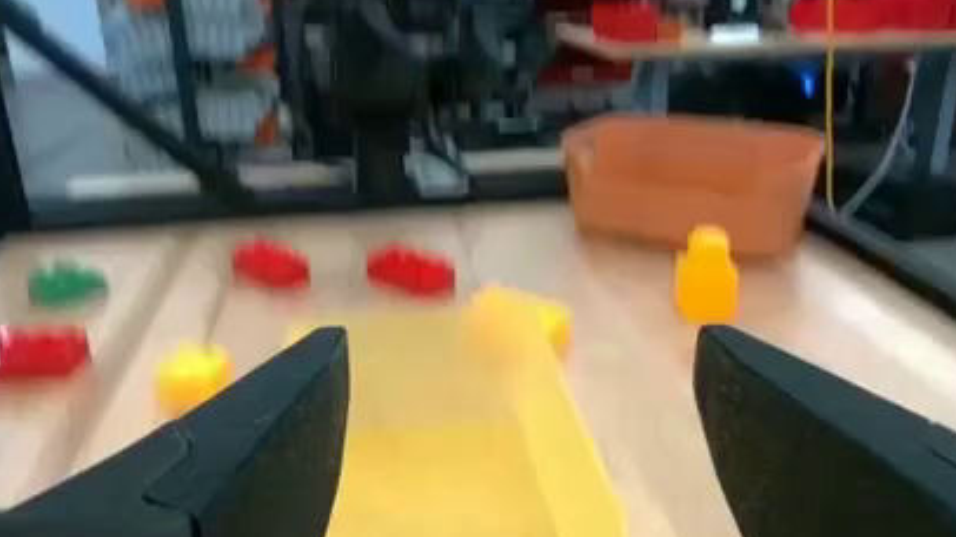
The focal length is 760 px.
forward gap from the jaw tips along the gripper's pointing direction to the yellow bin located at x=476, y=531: 0.165m
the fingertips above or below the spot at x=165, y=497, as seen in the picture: above
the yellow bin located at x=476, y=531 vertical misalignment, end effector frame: 0.183m down
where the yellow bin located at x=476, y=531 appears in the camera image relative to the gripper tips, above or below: below
